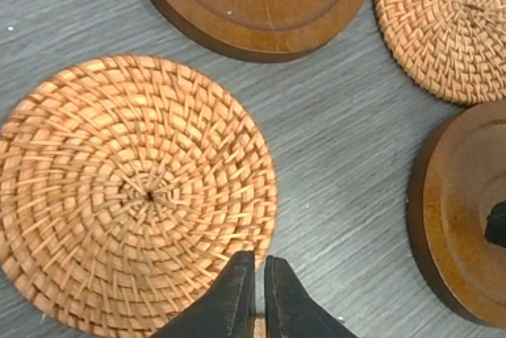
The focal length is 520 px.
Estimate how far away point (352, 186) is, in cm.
22.7
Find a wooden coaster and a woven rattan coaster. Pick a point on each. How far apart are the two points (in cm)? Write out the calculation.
Wooden coaster: at (498, 150), depth ≈ 24.5 cm
Woven rattan coaster: at (130, 176), depth ≈ 19.0 cm
Gap across the image ≈ 16.2 cm
Depth gap = 24.5 - 19.0 = 5.5 cm
Total distance = sqrt(gap across the image^2 + depth gap^2) = sqrt(16.2^2 + 5.5^2) = 17.1 cm
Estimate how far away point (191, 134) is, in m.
0.20
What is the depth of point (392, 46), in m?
0.24
